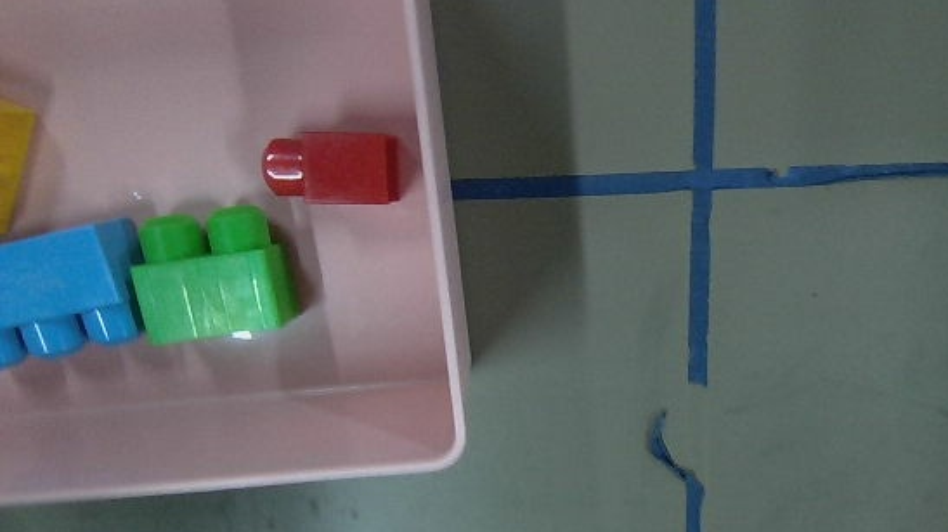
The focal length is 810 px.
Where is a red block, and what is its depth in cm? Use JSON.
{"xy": [324, 167], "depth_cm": 35.6}
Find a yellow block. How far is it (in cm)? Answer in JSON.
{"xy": [18, 122], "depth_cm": 37.3}
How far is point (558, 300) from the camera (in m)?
0.41
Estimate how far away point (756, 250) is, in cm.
39.9
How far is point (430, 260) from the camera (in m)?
0.40
